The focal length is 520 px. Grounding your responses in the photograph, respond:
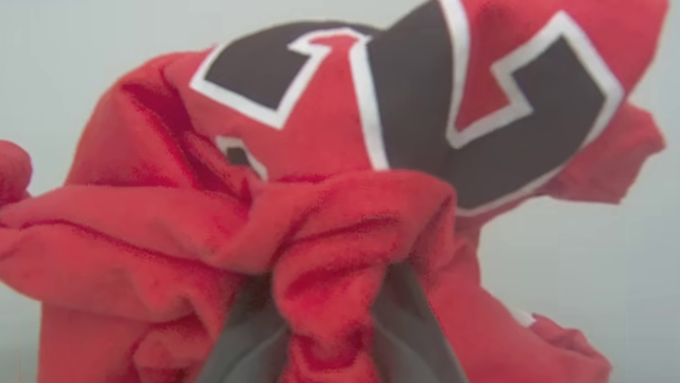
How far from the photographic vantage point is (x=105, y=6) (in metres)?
0.428

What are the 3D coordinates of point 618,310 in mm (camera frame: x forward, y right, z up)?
(559, 311, -133)

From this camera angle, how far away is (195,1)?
16.86 inches

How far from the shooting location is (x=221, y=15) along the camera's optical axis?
17.06 inches

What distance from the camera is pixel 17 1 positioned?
16.71 inches

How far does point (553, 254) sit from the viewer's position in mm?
529

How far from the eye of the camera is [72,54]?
0.442 m

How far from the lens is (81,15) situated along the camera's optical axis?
16.92 inches

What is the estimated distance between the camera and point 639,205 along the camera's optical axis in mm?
510

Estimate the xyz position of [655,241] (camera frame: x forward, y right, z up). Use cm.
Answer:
(52.8, 33.2, -5.3)

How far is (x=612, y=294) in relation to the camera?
55.1 cm

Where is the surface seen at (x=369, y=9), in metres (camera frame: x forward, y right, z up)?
(0.434, 0.025, 0.152)
